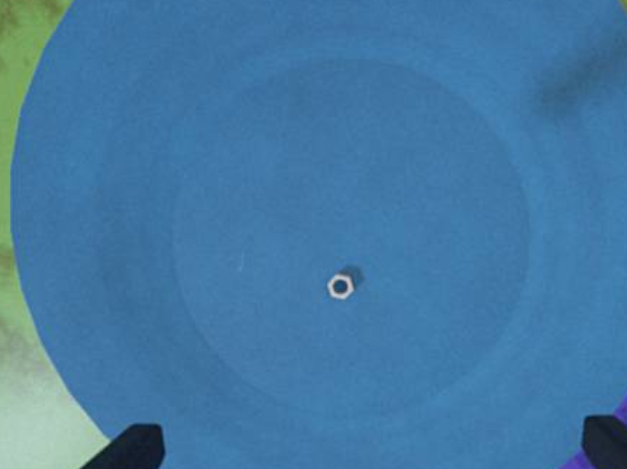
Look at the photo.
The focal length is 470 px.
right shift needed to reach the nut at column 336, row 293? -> No
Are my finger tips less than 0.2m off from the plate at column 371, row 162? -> Yes
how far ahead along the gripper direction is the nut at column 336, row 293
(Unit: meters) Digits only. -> 0.111
